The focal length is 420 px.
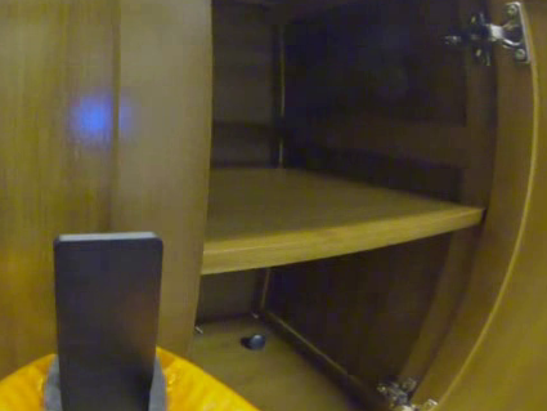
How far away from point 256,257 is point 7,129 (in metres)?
0.16

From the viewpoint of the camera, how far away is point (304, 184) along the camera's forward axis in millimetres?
469

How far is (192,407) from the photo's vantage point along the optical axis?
0.349 feet

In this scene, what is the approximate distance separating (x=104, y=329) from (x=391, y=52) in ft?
1.40

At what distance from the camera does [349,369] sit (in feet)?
1.71

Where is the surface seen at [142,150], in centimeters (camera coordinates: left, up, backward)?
(4.9, 2.4, -14.7)

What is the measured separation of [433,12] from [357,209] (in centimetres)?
23.3

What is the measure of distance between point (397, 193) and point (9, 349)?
377mm

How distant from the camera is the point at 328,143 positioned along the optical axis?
21.39 inches

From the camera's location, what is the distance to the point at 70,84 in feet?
0.41

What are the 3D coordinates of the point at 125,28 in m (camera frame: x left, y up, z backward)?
(0.050, 0.074, -0.132)

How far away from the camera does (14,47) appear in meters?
0.11

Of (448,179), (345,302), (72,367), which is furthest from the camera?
(345,302)

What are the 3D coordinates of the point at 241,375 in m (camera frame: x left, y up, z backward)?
(0.025, -0.279, -0.561)

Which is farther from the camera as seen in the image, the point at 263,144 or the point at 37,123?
the point at 263,144

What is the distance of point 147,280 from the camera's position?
0.12 m

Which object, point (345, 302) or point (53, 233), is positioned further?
point (345, 302)

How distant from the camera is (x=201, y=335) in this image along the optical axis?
66.0 centimetres

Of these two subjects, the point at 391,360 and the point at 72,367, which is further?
the point at 391,360

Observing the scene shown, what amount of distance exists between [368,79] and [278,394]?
0.46 meters

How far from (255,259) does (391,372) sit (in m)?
0.34

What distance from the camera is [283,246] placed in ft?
0.80

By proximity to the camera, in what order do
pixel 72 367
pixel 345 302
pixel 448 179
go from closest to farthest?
pixel 72 367, pixel 448 179, pixel 345 302
